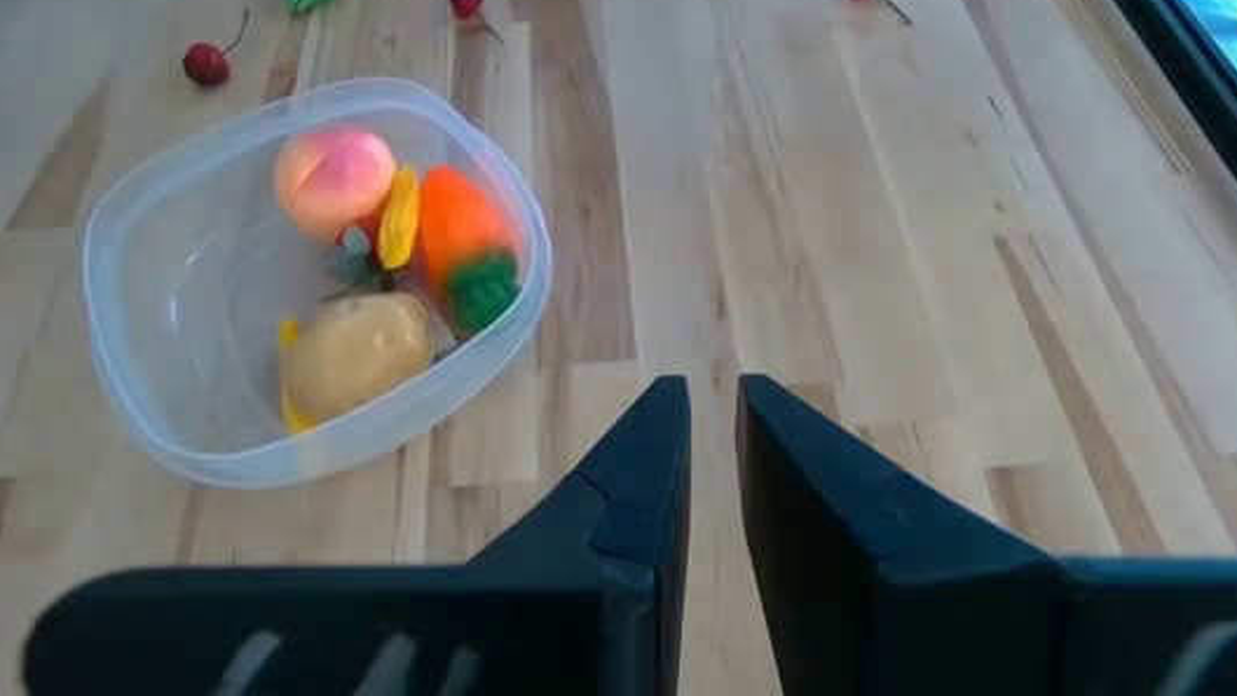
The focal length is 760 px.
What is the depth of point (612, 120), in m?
0.412
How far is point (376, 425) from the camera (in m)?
0.285
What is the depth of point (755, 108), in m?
0.418
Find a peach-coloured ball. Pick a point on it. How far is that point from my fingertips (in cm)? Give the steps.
Where the fingertips would meet: pixel (717, 407), depth ≈ 10.9 cm
Peach-coloured ball: pixel (336, 165), depth ≈ 33.3 cm
Forward = object depth − fingertip depth = 33.3 − 10.9 = 22.4 cm
Right of the fingertips ≈ -14.6 cm
Down from the fingertips ≈ -6.8 cm
Distance = √(forward² + right² + down²) = √(22.4² + (-14.6)² + (-6.8)²) = 27.6 cm
